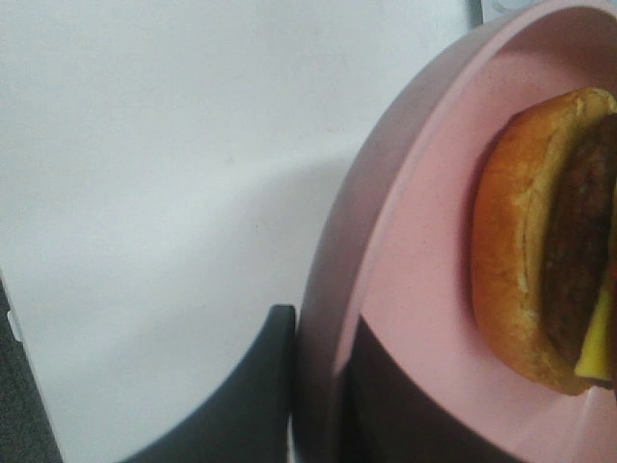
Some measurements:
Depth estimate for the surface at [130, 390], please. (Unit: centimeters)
That's 24 cm.

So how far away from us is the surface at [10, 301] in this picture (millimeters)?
Roughly 203 mm from the viewpoint.

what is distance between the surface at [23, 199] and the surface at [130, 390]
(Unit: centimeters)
I get 10 cm.

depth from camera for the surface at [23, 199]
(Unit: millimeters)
It's 204 mm away.

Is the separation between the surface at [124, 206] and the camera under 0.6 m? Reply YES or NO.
YES

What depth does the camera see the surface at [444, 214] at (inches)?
It's 6 in away.

